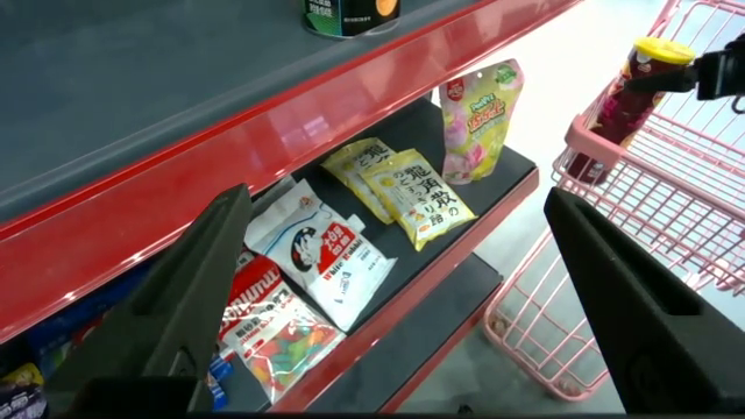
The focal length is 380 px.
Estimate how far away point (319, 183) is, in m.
0.701
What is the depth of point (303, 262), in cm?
55.8
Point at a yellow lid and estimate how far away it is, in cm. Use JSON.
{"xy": [668, 51], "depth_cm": 46.7}
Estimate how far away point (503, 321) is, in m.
0.983
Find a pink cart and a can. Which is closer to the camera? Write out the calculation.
Pink cart: pixel (533, 332), depth: about 99.1 cm
Can: pixel (334, 18), depth: about 22.6 cm
Comparison: 22.6 < 99.1
Closer: can
